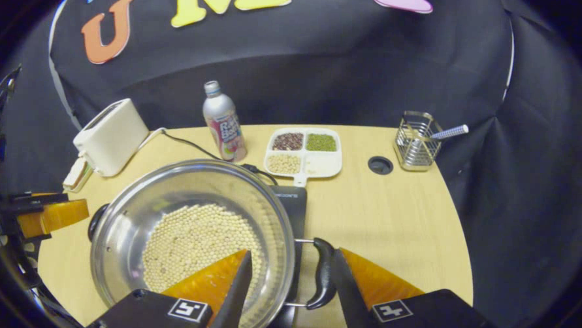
Q1. Locate the pot and estimate the distance from the camera (centimeters).
A1. x=132, y=226, 23.5 centimetres

